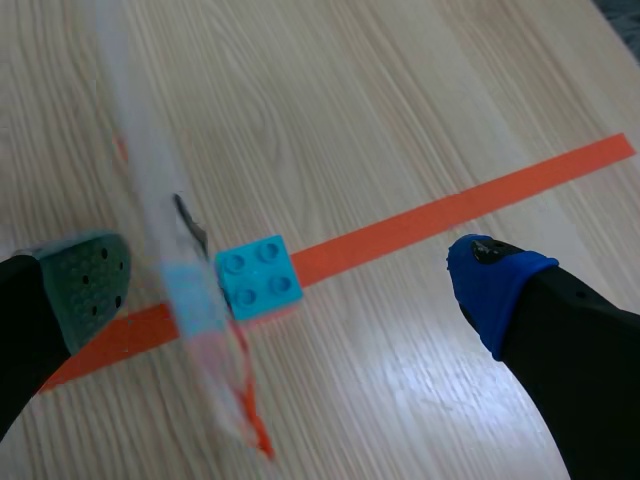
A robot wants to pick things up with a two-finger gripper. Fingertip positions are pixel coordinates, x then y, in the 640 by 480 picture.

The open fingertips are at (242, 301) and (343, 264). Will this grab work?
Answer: No

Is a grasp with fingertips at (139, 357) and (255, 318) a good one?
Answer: No

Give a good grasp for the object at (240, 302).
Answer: [[203, 308], [308, 271]]

